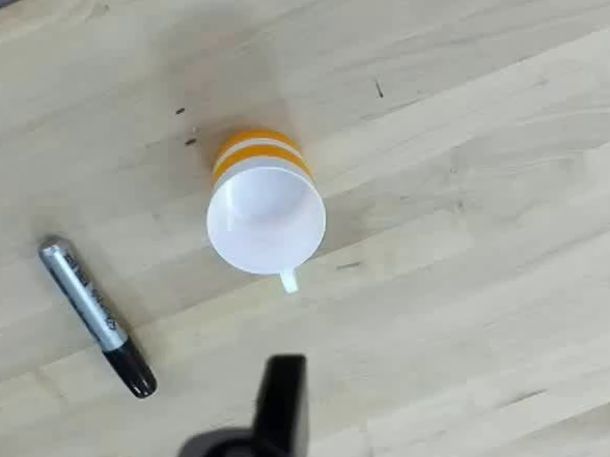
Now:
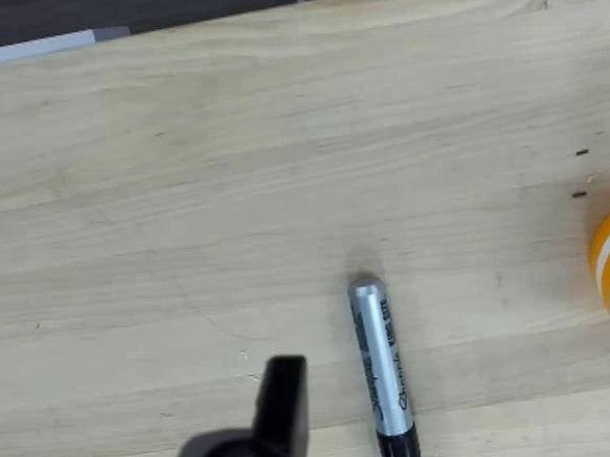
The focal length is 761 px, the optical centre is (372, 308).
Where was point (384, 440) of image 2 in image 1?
[109, 356]
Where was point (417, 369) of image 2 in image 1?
[120, 296]
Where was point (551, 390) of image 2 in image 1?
[228, 287]
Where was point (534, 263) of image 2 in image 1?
[178, 199]
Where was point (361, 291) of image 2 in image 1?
[47, 251]
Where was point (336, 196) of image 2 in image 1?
[4, 183]
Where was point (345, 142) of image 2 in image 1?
out of view
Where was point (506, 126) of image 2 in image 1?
[115, 104]
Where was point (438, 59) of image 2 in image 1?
[41, 65]
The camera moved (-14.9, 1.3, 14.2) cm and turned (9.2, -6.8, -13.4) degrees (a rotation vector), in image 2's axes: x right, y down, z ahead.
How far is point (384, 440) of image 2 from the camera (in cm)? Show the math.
Match in image 1: (109, 356)
Lens distortion: small
With the camera's turn undone = (109, 356) rotated by (-9.2, 6.8, 13.4) degrees = (185, 425)
Parallax in x = 185 - 384 = -199 px
Pixels from centre = 185 - 372 = -187 px
Depth = (focal length · move right - pixels from centre · move ahead) / parallax = (761 · (-14.9) - (-187) · 14.2) / (-199) = (-11338.9 - (-2655.4)) / (-199) = -8683.5 / (-199) = 43.6 cm
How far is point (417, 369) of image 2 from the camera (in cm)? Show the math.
Match in image 1: (120, 296)
Lens distortion: small
With the camera's turn undone = (120, 296) rotated by (-9.2, 6.8, 13.4) degrees = (211, 370)
Parallax in x = 211 - 417 = -206 px
Pixels from centre = 211 - 372 = -161 px
Depth = (focal length · move right - pixels from centre · move ahead) / parallax = (761 · (-14.9) - (-161) · 14.2) / (-206) = (-11338.9 - (-2286.2)) / (-206) = -9052.7 / (-206) = 43.9 cm
